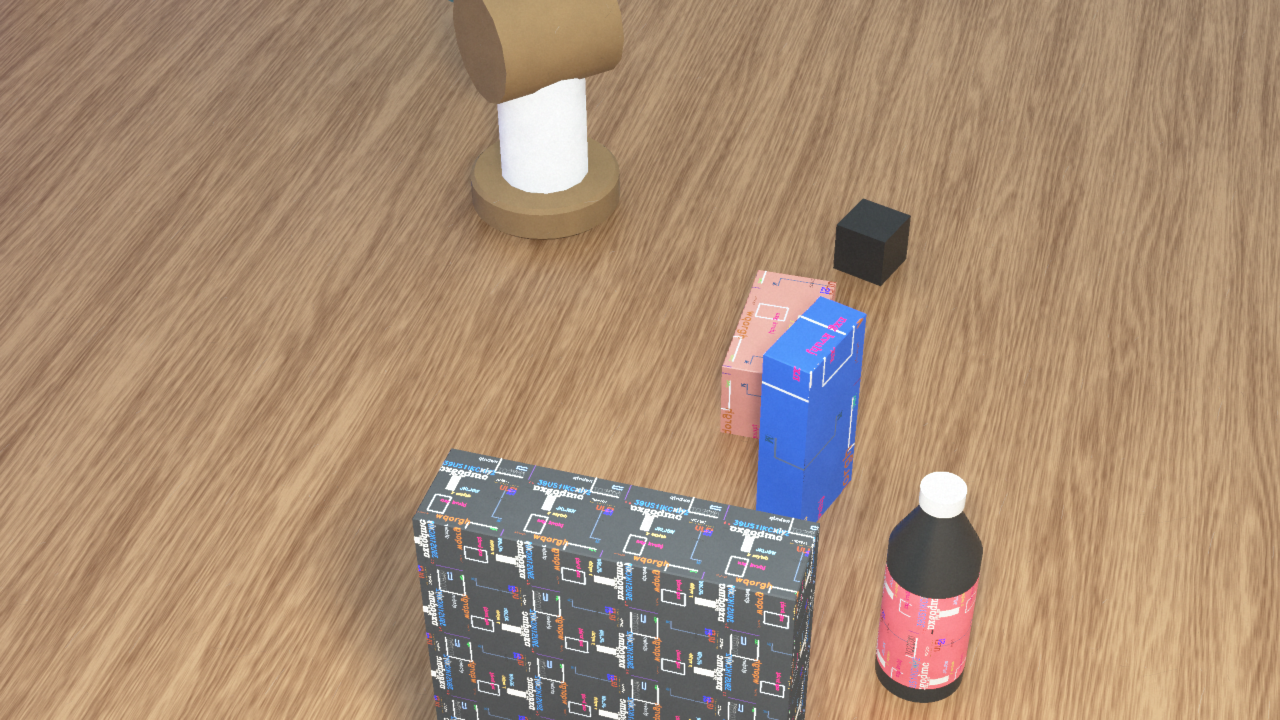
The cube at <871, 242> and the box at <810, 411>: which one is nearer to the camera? box
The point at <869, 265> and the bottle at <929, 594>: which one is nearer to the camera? bottle at <929, 594>
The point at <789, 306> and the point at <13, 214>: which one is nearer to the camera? point at <789, 306>
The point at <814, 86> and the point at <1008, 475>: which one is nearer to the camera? point at <1008, 475>
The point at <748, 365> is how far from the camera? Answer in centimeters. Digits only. 145
